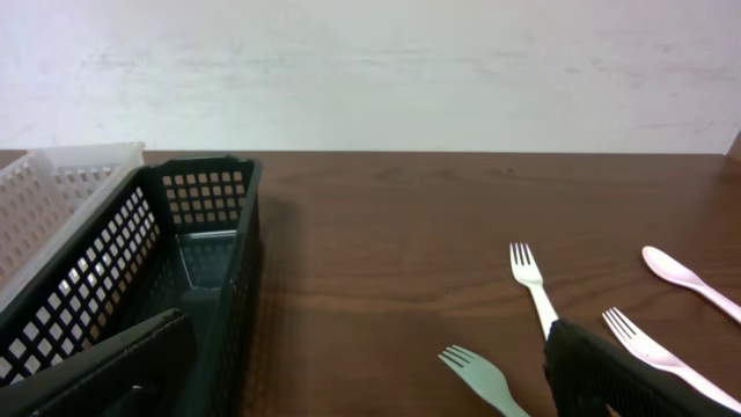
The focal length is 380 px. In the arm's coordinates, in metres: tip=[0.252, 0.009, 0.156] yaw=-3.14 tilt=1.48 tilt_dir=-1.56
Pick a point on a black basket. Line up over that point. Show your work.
Black basket: pixel (175, 261)
Going straight down, the gripper lands: below the image
Error right in the image ≈ -0.209 m
Error up in the image ≈ 0.239 m
Image right, in the arm's axes = (cos(yaw), sin(yaw)) = (cos(-3.14), sin(-3.14)) = (-1.000, -0.002)
Image up, in the arm's axes = (-sin(yaw), cos(yaw)) = (0.002, -1.000)
Move = error right × image right + error up × image up = -0.209 × (-1.000, -0.002) + 0.239 × (0.002, -1.000) = (0.209, -0.239) m
New position = tip + move = (0.252, 0.009) + (0.209, -0.239) = (0.461, -0.230) m
Distance to move = √(0.209² + (-0.239)²) = 0.317 m
Lined up before moving (within 0.02 m)? 0.317 ≥ 0.02, so no
